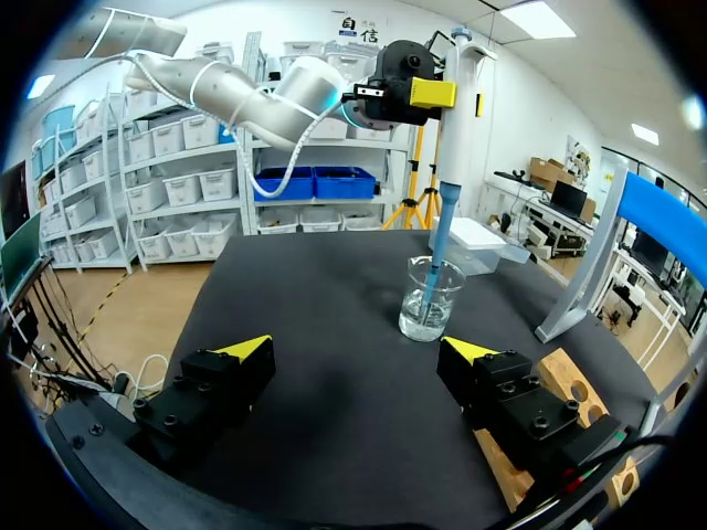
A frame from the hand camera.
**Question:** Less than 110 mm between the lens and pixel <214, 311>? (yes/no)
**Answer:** No

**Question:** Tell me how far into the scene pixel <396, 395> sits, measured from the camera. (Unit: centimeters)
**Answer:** 19.2 cm

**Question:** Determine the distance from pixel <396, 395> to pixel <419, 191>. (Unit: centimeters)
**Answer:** 227.8 cm

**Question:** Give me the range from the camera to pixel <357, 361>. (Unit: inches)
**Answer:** 9.0 in

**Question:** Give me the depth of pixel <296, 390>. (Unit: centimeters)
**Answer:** 19.0 cm

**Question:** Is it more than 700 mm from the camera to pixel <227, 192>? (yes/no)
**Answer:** Yes

